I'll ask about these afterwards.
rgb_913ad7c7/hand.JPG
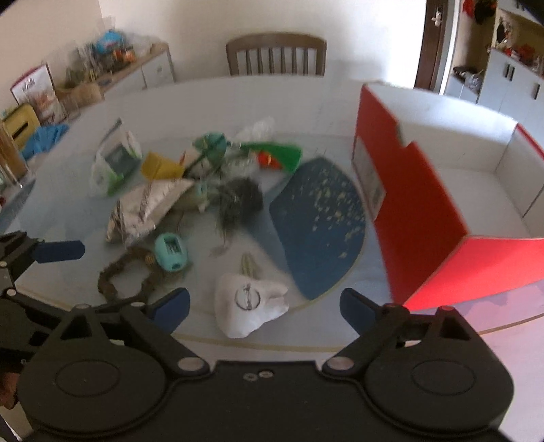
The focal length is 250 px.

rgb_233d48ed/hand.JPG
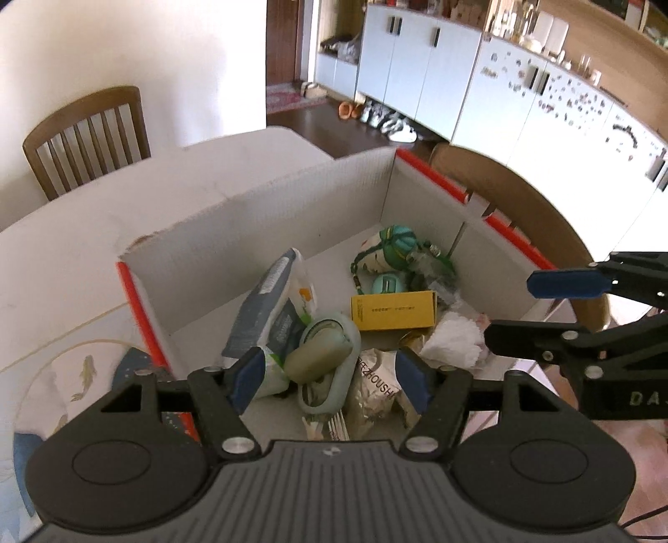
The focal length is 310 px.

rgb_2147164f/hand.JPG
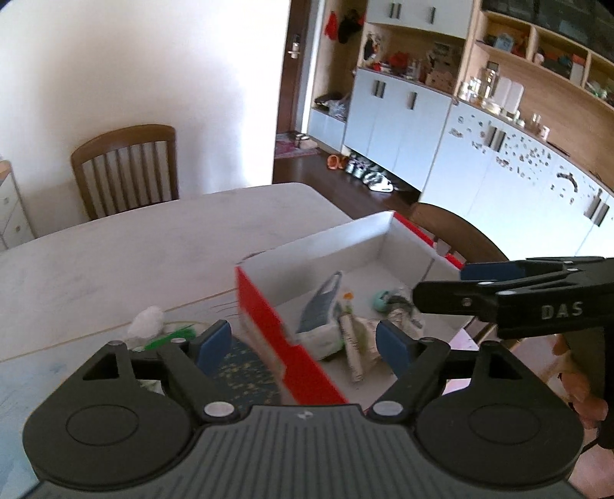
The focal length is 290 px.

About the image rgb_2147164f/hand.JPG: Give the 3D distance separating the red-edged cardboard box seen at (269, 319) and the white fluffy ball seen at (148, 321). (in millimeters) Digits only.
177
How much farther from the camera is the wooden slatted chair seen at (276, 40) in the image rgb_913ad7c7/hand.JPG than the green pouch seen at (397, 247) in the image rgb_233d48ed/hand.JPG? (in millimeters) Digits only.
624
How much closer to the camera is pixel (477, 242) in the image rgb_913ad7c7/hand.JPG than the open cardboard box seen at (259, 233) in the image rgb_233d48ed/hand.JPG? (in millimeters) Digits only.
164
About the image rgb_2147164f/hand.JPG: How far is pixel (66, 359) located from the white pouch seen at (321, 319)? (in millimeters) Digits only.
367
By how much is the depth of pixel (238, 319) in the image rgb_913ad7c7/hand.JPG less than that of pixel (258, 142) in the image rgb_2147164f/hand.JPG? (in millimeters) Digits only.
1184
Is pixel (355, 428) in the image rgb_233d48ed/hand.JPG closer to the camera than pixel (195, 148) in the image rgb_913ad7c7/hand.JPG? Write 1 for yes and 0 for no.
1
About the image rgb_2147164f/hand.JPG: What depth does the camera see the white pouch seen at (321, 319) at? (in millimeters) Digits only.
333
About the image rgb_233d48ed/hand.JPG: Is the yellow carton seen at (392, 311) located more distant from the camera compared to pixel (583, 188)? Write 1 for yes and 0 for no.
0
